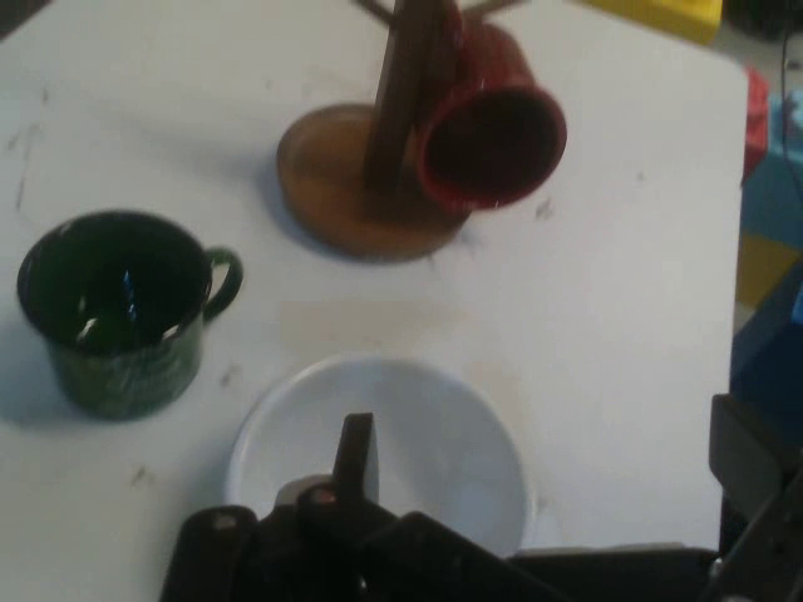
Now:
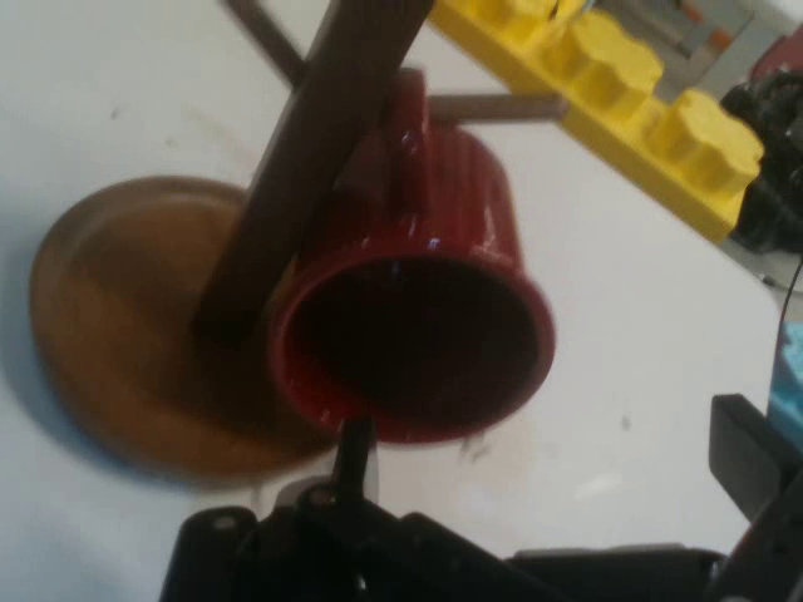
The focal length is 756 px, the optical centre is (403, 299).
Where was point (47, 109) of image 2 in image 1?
[234, 93]
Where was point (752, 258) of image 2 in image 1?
[773, 50]
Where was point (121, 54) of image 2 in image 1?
[254, 46]
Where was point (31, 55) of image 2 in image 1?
[210, 64]
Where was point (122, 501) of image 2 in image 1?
[365, 274]
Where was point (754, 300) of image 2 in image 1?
[725, 75]
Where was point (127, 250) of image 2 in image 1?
[316, 154]
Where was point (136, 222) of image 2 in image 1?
[314, 138]
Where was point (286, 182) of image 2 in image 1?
[400, 82]
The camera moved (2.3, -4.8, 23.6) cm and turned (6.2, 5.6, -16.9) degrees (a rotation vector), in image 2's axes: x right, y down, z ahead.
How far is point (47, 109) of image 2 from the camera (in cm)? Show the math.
In image 1: (234, 93)
Lens distortion: small
Without the rotation = (234, 93) rotated by (-6.2, -5.6, 16.9) degrees = (217, 124)
Shift in x = 217 - 47 = 170 px
Pixels from centre = 217 - 403 = -186 px
Depth = (focal length × move right - pixels from centre × move ahead) / shift = (756 × 2.3 - (-186) × 23.6) / 170 = (1738.8 - (-4389.6)) / 170 = 6128.4 / 170 = 36.0 cm
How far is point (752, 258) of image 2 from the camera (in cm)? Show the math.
In image 1: (773, 50)
Lens distortion: small
Without the rotation = (773, 50) rotated by (-6.2, -5.6, 16.9) degrees = (720, 245)
Shift in x = 720 - 752 = -32 px
Pixels from centre = 720 - 403 = 317 px
Depth = (focal length × move right - pixels from centre × move ahead) / shift = (756 × 2.3 - 317 × 23.6) / (-32) = (1738.8 - 7481.2) / (-32) = -5742.4 / (-32) = 179.4 cm
